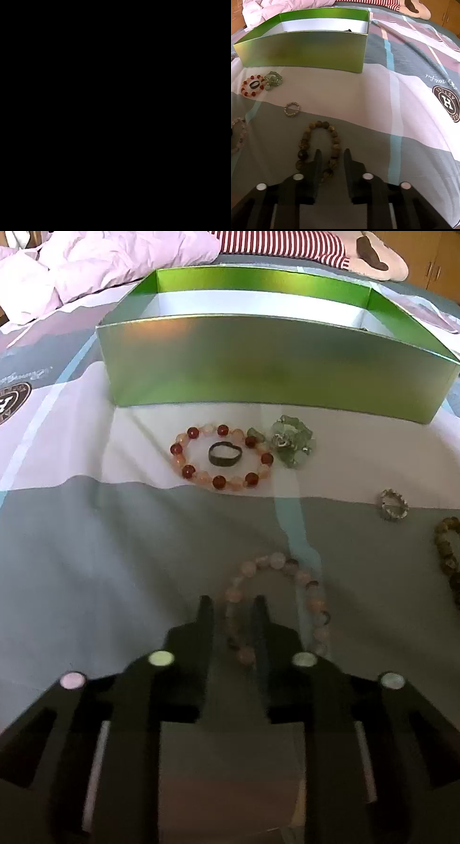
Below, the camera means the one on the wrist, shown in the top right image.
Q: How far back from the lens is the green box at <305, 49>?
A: 17.4 cm.
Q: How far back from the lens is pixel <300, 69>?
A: 20.3 cm.
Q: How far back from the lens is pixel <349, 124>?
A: 15.2 cm.
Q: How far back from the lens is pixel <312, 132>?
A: 14.5 cm.
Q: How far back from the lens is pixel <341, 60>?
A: 18.7 cm.
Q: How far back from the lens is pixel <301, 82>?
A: 18.7 cm.
